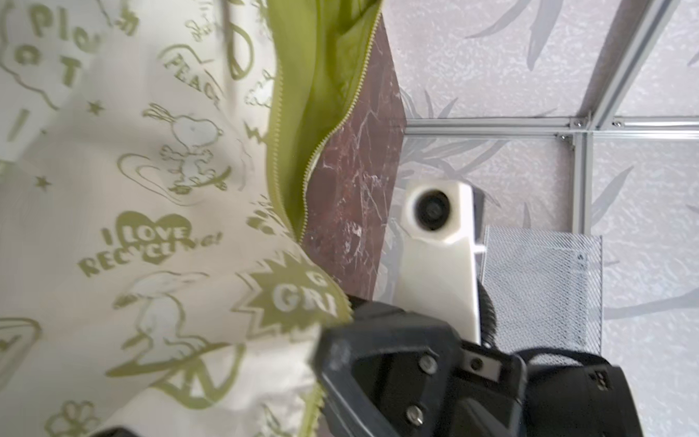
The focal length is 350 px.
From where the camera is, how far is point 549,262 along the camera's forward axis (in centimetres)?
74.5

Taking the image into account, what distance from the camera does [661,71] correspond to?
27.02 inches

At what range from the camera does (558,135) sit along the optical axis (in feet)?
2.761

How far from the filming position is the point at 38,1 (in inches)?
3.52

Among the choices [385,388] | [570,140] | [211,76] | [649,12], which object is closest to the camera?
[385,388]

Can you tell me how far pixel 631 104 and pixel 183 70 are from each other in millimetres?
868

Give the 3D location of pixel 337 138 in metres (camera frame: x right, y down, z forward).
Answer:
(-0.021, -0.103, 0.490)

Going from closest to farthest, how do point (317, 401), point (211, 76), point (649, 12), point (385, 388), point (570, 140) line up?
1. point (317, 401)
2. point (385, 388)
3. point (211, 76)
4. point (649, 12)
5. point (570, 140)

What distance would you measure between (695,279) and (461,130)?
1.611 feet

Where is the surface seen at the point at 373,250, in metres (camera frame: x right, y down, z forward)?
(0.044, 0.061, 0.725)

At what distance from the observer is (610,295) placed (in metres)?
0.727

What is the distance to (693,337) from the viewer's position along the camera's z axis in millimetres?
677

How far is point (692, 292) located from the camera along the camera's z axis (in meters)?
0.698

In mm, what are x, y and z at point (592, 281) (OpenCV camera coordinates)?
(425, 106, 689)

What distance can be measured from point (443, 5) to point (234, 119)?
55.4 cm

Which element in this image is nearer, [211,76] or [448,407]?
[448,407]

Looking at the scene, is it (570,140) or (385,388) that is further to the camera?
(570,140)

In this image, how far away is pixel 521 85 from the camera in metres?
0.773

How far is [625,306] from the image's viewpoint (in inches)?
28.18

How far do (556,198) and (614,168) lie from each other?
120mm

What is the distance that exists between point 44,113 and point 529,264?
813 millimetres

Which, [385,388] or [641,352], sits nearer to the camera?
[385,388]

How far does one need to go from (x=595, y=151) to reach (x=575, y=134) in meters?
0.055
